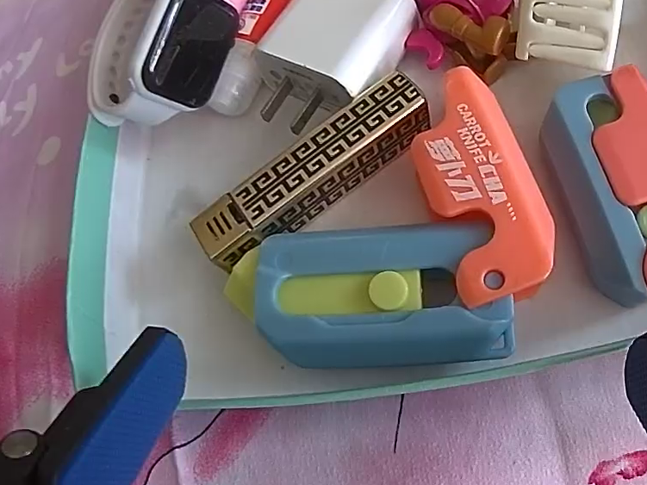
> Suppose I flip the picture like a mirror. Where does the white charger land relative to the orange knife toy near column 482, row 190: left or right?
(A) left
(B) right
(B) right
> Suppose the orange knife toy near column 482, row 190 stays put and the white smartwatch gets nudged toward it. Seen from the camera, does the white smartwatch slide right or left?
(A) left
(B) right
(B) right
> Between saying the teal-rimmed white tray near column 108, row 173 is on the photo's right and saying it is on the photo's left, which is accurate, the second or the first?
(A) the second
(B) the first
(A) the second
> For an observer opposite the camera and looking at it, does the white smartwatch appear to the right of the gold patterned lighter?
(A) yes
(B) no
(A) yes
> Where would the teal-rimmed white tray near column 108, row 173 land, bottom or top, once the image is given a quarter-turn clockwise?
(A) top
(B) bottom
(A) top
